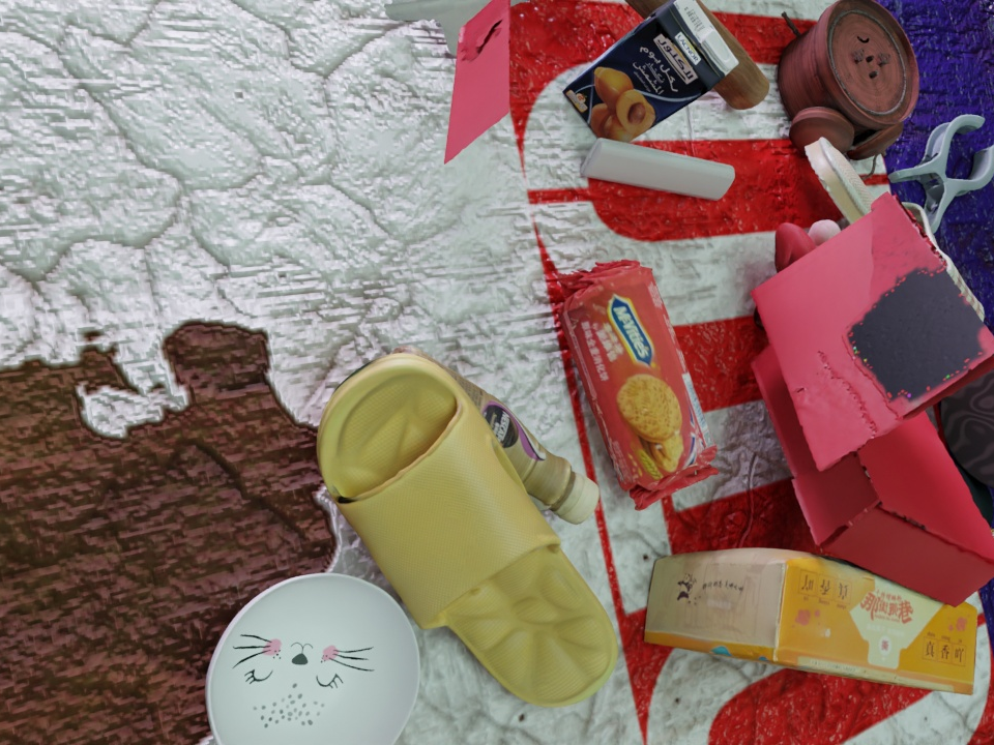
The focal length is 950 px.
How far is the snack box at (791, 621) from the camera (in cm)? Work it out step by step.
Opposite edges: (648, 585), (977, 640)
True span ≈ 24.2 cm
Span in the image = √((977 − 648)² + (640 − 585)²) = 334 px
Distance from the camera = focal length × true span ÷ span in the image = 950 × 24.2 ÷ 334 = 68.8 cm
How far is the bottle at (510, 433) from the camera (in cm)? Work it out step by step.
Opposite edges: (400, 346), (592, 516)
True span ≈ 16.5 cm
Span in the image = √((592 − 400)² + (516 − 346)²) = 256 px
Distance from the camera = focal length × true span ÷ span in the image = 950 × 16.5 ÷ 256 = 61.2 cm
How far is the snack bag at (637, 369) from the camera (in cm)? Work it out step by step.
Opposite edges: (596, 264), (677, 490)
True span ≈ 17.2 cm
Span in the image = √((677 − 596)² + (490 − 264)²) = 240 px
Distance from the camera = focal length × true span ÷ span in the image = 950 × 17.2 ÷ 240 = 68.1 cm
